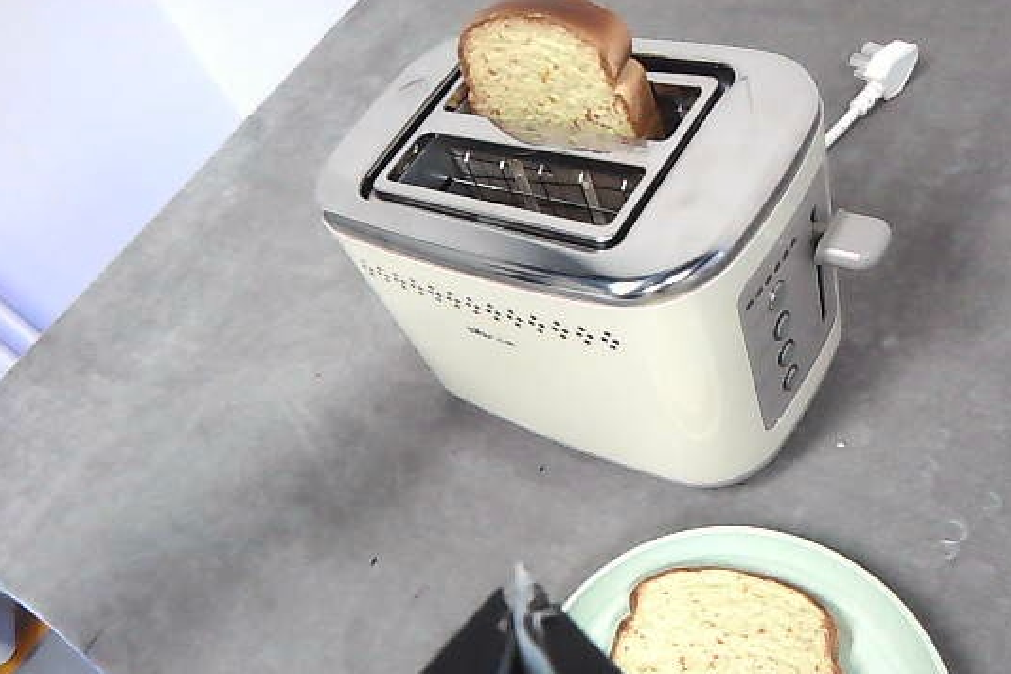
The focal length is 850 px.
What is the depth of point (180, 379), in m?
0.718
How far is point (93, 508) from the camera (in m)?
0.667
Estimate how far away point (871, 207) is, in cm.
55.8
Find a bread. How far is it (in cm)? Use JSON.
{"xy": [729, 650], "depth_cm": 41.4}
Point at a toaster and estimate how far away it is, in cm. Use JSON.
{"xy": [629, 300], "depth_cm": 35.2}
